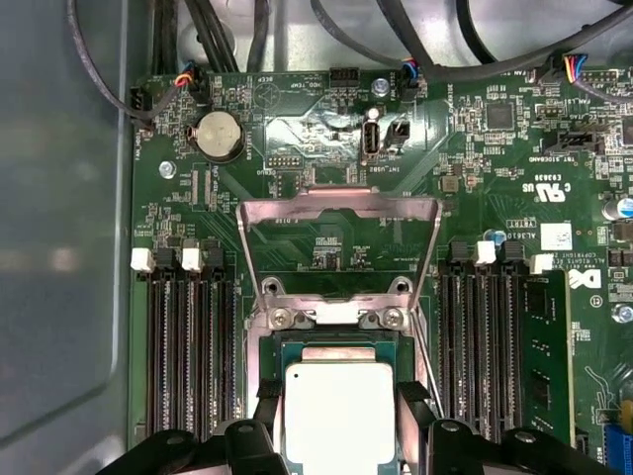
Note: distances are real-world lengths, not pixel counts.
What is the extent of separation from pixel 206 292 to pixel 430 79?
130 millimetres

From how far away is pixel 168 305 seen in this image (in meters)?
0.167

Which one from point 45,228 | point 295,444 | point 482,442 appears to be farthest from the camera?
point 295,444

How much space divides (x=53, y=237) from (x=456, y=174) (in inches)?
6.09

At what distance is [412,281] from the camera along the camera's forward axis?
0.167m

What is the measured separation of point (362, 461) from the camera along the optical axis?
14.7 centimetres

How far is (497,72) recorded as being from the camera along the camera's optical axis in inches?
6.45

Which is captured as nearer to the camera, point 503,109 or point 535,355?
point 535,355

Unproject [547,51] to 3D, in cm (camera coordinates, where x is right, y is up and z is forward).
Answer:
(9.6, 7.9, 16.1)

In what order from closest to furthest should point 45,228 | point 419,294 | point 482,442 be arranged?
1. point 482,442
2. point 45,228
3. point 419,294

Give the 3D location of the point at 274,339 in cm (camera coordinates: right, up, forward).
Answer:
(-1.7, -4.0, 16.0)

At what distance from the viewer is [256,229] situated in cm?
17.0

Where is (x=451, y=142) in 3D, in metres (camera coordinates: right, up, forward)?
(0.059, 0.044, 0.170)

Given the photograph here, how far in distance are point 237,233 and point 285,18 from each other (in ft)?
0.360

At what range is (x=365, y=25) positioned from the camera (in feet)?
0.620

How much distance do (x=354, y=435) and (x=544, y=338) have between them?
8.0cm

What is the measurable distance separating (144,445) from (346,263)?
0.328ft

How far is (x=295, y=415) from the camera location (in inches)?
5.79

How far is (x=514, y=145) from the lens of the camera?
169 millimetres

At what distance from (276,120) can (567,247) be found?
13.7 cm

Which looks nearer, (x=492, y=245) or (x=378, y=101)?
(x=492, y=245)

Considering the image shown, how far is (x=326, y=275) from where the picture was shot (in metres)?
0.169
